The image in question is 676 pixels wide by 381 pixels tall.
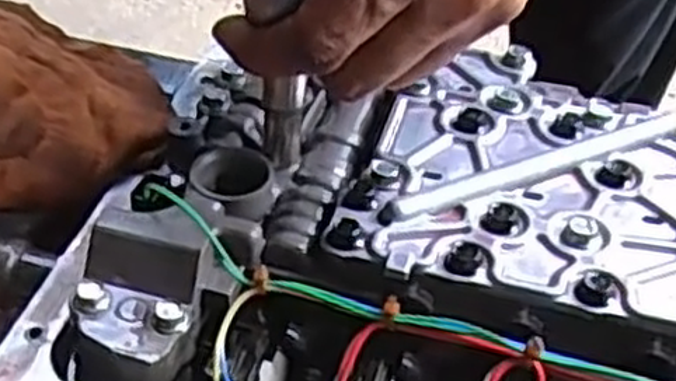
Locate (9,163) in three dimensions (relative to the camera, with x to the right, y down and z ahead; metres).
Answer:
(-0.133, -0.011, 0.386)

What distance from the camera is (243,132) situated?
0.402 m

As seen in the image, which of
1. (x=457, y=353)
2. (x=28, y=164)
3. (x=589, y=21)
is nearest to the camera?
(x=457, y=353)

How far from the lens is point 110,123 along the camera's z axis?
1.407 feet

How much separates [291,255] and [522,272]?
8.1 centimetres

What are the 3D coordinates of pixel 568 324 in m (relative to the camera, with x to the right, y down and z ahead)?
(0.077, 0.045, 0.331)

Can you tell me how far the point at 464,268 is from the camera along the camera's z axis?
336mm

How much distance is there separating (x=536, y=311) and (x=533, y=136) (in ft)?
0.286

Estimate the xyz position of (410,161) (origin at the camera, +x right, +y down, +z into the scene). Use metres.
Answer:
(0.028, -0.011, 0.377)

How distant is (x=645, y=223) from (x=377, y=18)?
0.127 metres

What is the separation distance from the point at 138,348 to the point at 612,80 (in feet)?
1.852

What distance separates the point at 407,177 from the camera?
369 mm

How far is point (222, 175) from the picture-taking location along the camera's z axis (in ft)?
1.255

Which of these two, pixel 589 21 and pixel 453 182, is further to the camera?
pixel 589 21

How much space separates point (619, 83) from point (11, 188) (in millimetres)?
546

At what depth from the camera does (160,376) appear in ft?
1.069

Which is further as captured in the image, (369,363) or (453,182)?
(453,182)

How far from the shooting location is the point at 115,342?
0.324 m

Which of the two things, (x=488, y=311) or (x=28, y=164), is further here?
(x=28, y=164)

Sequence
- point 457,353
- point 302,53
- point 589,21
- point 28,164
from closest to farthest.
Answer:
point 302,53, point 457,353, point 28,164, point 589,21

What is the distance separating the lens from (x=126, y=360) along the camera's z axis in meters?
0.321

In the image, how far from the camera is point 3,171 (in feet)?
1.257

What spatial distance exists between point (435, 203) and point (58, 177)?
0.516ft
